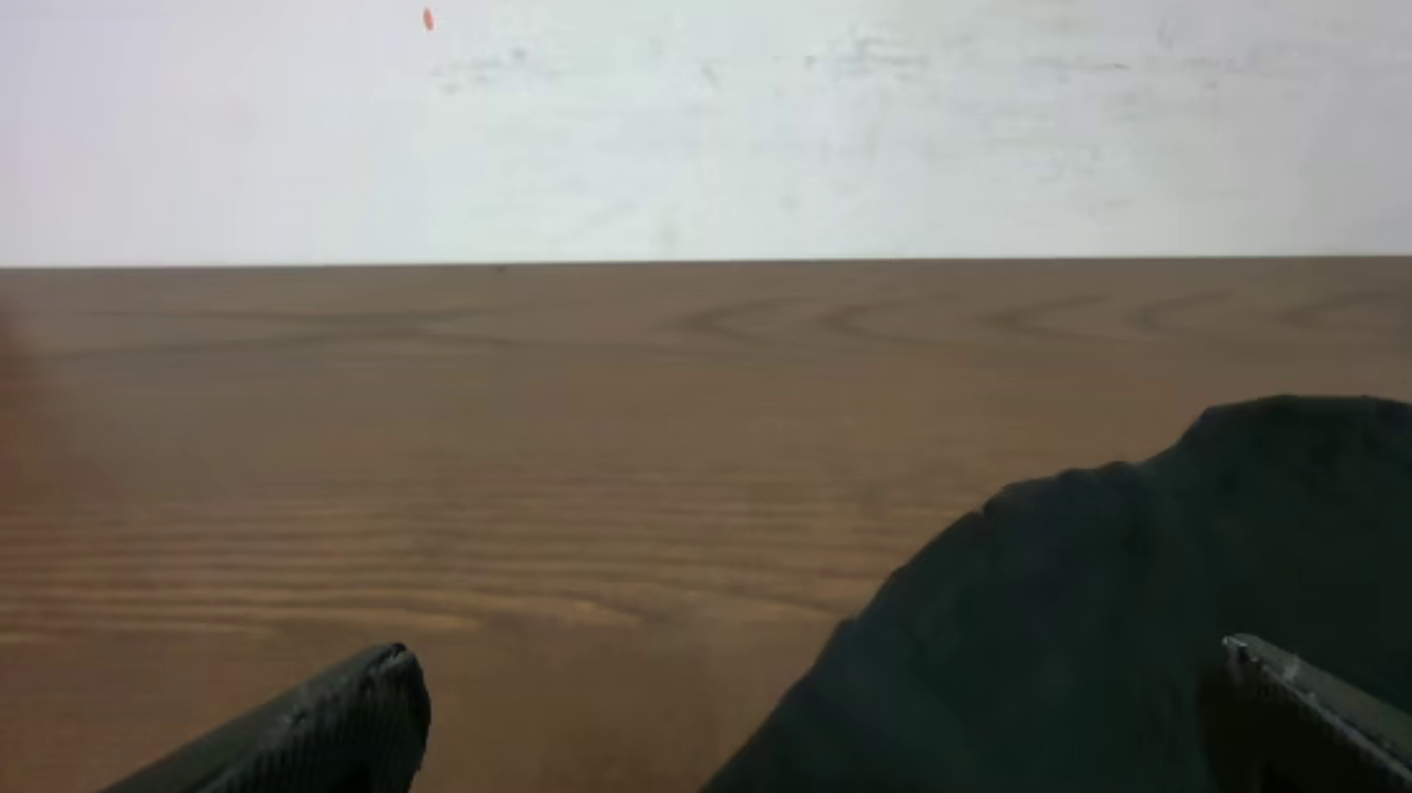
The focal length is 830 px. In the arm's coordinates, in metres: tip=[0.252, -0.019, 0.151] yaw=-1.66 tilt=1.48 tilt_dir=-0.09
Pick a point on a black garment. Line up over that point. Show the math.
Black garment: at (1387, 533)
Going straight down, the gripper lands: below the picture
Error right in the picture ~ 0.250 m
Error up in the picture ~ 0.202 m
Picture right, in the arm's axes = (cos(yaw), sin(yaw)) = (cos(-1.66), sin(-1.66)) = (-0.089, -0.996)
Picture up, in the arm's axes = (-sin(yaw), cos(yaw)) = (0.996, -0.089)
Move = error right * picture right + error up * picture up = 0.250 * (-0.089, -0.996) + 0.202 * (0.996, -0.089) = (0.179, -0.267) m
Target = tip + move = (0.252, -0.019) + (0.179, -0.267) = (0.431, -0.286) m
Distance to move = sqrt(0.179**2 + (-0.267)**2) = 0.321 m
Lined up to begin with (within 0.02 m)? 0.321 >= 0.02, so no
